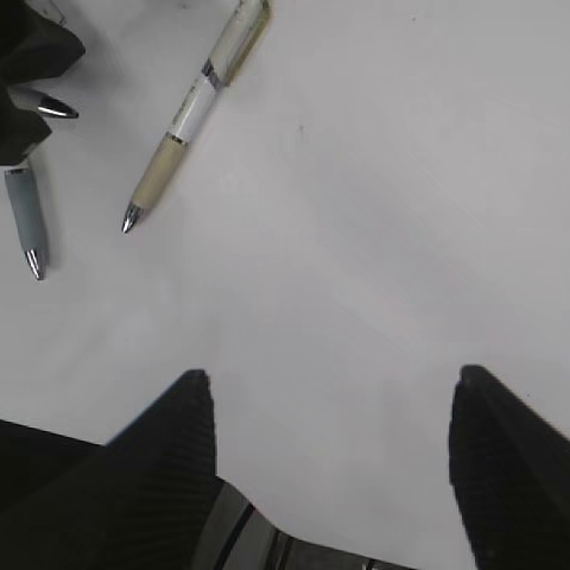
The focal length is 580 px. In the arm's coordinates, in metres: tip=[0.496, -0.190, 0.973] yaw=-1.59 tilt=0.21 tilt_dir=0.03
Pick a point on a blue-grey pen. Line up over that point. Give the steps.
Blue-grey pen: pixel (18, 177)
Going straight down, the gripper lands at: (326, 235)
Error right in the image ≈ -0.152 m
Error up in the image ≈ 0.029 m
Image right, in the arm's axes = (cos(yaw), sin(yaw)) = (cos(-1.59), sin(-1.59)) = (-0.019, -1.000)
Image up, in the arm's axes = (-sin(yaw), cos(yaw)) = (1.000, -0.019)
Move = error right × image right + error up × image up = -0.152 × (-0.019, -1.000) + 0.029 × (1.000, -0.019) = (0.032, 0.151) m
Goal = tip + move = (0.496, -0.190) + (0.032, 0.151) = (0.528, -0.039) m
Length of the move = √(0.032² + 0.151²) = 0.154 m
Lined up to begin with (within 0.02 m)? 0.154 ≥ 0.02, so no
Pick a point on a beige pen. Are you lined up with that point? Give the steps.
Beige pen: pixel (247, 20)
Going straight down, the gripper lands at: (326, 235)
Error right in the image ≈ -0.038 m
Error up in the image ≈ 0.103 m
Image right, in the arm's axes = (cos(yaw), sin(yaw)) = (cos(-1.59), sin(-1.59)) = (-0.019, -1.000)
Image up, in the arm's axes = (-sin(yaw), cos(yaw)) = (1.000, -0.019)
Move = error right × image right + error up × image up = -0.038 × (-0.019, -1.000) + 0.103 × (1.000, -0.019) = (0.104, 0.036) m
Goal = tip + move = (0.496, -0.190) + (0.104, 0.036) = (0.600, -0.154) m
Length of the move = √(0.104² + 0.036²) = 0.110 m
Lined up (within 0.02 m)? 0.110 ≥ 0.02, so no
